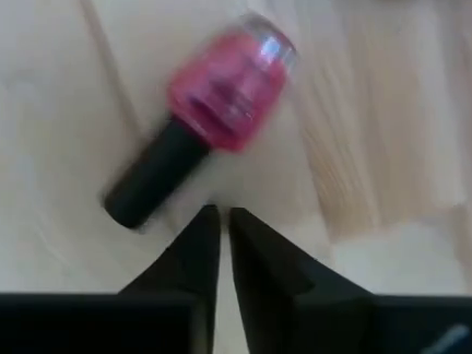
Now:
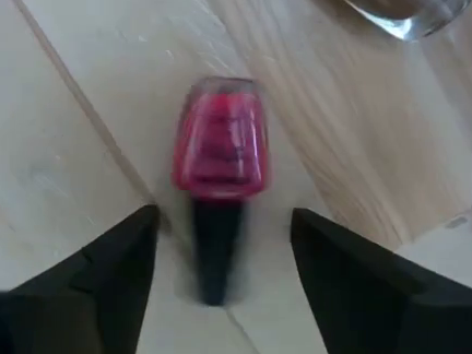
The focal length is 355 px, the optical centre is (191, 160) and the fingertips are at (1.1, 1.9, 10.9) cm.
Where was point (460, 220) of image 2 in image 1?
[430, 218]
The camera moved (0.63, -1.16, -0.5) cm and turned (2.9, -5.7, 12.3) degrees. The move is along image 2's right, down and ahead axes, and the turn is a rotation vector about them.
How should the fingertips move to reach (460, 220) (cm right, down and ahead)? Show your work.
Match in image 1: (430, 218)
Lens distortion: small
Corrected for the turn = (430, 218) rotated by (-2.9, 5.7, -12.3) degrees = (496, 181)
Parallax in y = 181 - 220 = -39 px
Pixels from centre = 181 - 160 = 21 px
Depth = (focal length · move down - pixels from centre · move ahead) / parallax = (355 · (-1.16) - 21 · (-0.5)) / (-39) = (-411.8 - (-10.5)) / (-39) = -401.3 / (-39) = 10.3 cm
Right of the camera = (x - centre x) · depth / focal length = (460 - 191) · 10.3 / 355 = 7.8 cm
Down from the camera = (y - centre y) · depth / focal length = (220 - 160) · 10.3 / 355 = 1.7 cm
From the fingertips = (right, down, depth) - fingertips = (7.8, 1.7, 10.3) - (1.1, 1.9, 10.9) = (6.7, -0.2, -0.6) cm
Between the fingers? no
